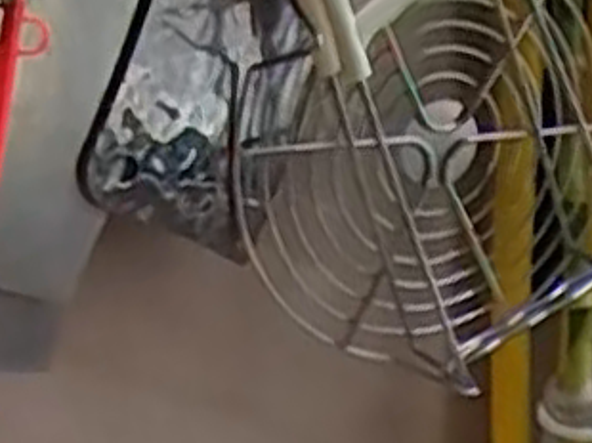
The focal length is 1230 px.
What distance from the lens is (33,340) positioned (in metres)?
0.425

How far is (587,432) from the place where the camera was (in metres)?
0.538

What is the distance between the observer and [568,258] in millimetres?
535

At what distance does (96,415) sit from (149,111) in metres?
0.125

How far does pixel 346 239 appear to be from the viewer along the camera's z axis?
0.482 meters

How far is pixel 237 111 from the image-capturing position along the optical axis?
447 mm

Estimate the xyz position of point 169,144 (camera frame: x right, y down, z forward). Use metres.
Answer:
(-0.044, -0.027, 0.428)

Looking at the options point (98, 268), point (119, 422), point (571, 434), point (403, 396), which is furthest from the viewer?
point (403, 396)

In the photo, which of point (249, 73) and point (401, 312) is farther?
point (401, 312)

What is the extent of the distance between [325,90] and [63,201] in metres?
0.108

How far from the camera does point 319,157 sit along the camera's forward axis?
0.465 meters

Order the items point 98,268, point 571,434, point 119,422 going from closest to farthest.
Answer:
point 98,268 < point 119,422 < point 571,434

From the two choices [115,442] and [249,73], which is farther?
[115,442]

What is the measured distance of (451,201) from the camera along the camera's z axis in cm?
50.0

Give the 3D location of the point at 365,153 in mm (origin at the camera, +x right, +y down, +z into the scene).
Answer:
(26, -25, 469)

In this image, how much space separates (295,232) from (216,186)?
42mm

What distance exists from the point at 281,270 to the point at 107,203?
93mm

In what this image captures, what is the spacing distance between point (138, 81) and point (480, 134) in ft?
0.484

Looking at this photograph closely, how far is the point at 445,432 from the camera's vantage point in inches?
25.38

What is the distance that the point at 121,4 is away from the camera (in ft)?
1.321

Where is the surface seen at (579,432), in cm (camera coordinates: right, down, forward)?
(12.2, 9.1, 53.8)

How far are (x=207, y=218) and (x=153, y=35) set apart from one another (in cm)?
7.4

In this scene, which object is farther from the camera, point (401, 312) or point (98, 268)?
point (401, 312)
